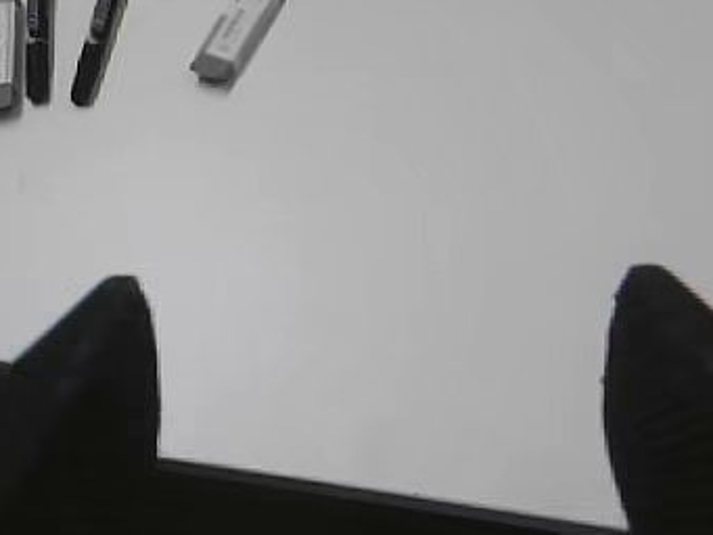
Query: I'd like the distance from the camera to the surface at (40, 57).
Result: about 0.42 meters
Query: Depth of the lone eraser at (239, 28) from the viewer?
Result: about 0.41 meters
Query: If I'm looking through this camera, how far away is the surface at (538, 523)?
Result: about 0.33 meters
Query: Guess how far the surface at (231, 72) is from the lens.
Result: about 0.41 meters
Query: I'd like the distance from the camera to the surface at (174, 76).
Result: about 0.42 meters
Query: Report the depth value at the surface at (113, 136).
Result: about 0.40 meters
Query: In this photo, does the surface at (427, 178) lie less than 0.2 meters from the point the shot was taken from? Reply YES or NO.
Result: NO
